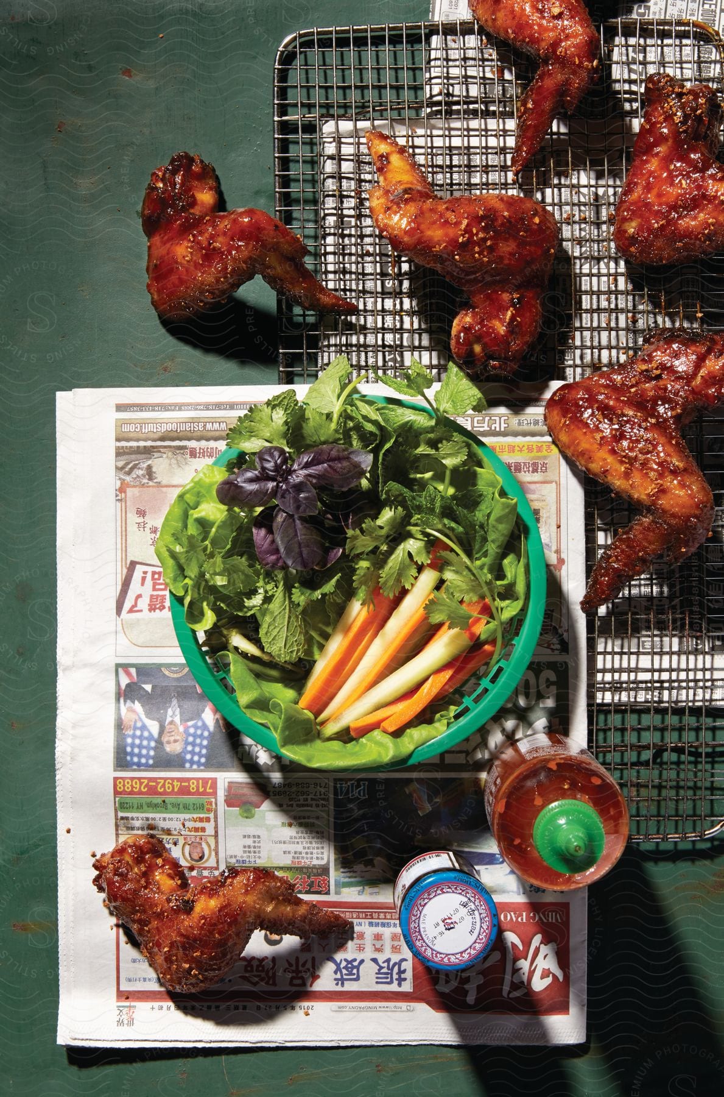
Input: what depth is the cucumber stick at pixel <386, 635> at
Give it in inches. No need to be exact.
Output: The cucumber stick at pixel <386, 635> sits about 19 inches away.
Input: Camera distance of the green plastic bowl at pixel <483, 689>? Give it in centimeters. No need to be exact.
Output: The green plastic bowl at pixel <483, 689> sits about 49 centimeters away.
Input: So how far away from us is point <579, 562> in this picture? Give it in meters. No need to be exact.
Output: About 0.55 meters.
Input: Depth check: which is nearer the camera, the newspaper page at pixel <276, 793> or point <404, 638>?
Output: Point <404, 638>, I think.
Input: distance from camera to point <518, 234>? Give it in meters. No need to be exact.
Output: 0.51 meters from the camera.
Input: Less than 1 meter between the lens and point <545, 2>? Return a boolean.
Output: true
